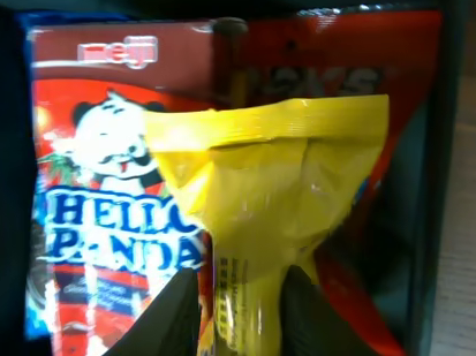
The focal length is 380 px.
distance from camera to the yellow packet (mm)? Tell me briefly. -> 85 millimetres or so.
Please tell me if, in the camera image, the end effector must shift up or down to be aimed at the yellow packet. Answer in a sentence. -> Nudge it up.
distance left right from fingers to the yellow packet (mm)? Tell me briefly. -> 7 millimetres right, roughly.
